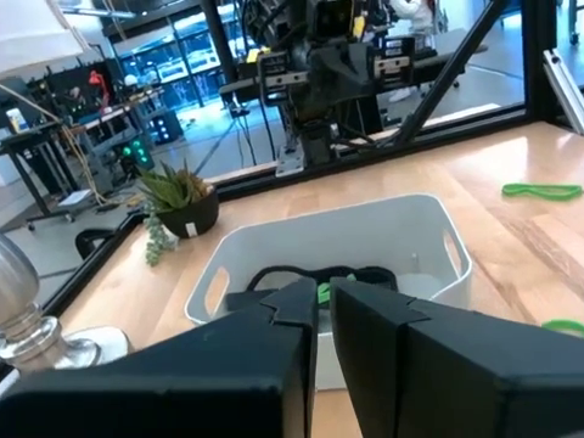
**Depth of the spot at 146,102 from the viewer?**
436.0 cm

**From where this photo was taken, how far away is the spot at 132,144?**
424.7 cm

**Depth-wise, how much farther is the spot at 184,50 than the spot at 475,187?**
370.5 cm

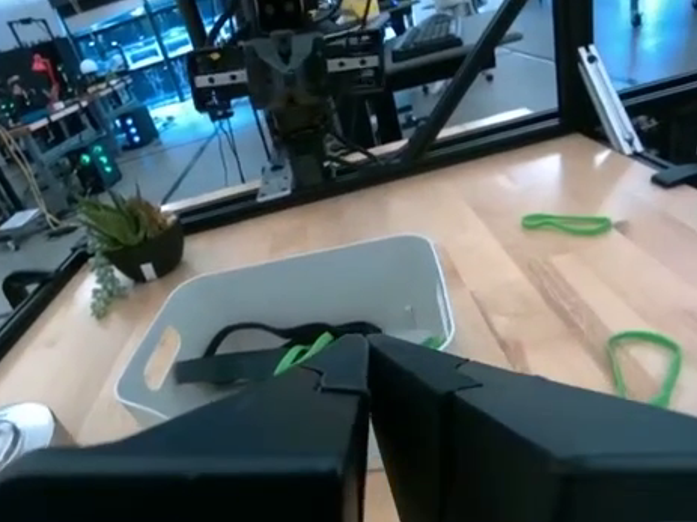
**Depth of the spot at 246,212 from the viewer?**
68.3 cm

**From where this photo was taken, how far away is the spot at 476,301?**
39.9 cm

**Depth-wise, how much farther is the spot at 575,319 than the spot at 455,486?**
28.6 cm

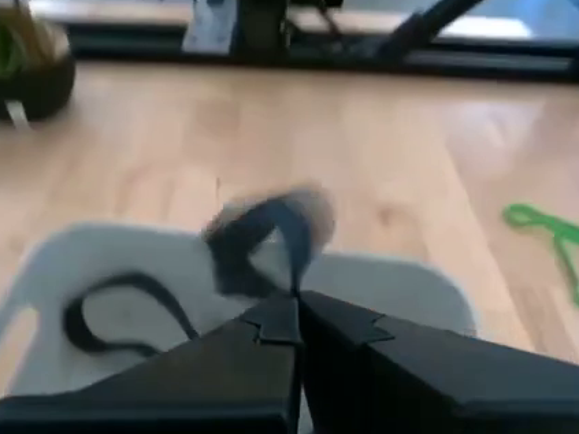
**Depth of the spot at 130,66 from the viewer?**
47.6 cm

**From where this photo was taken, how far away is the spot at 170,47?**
47.8 cm

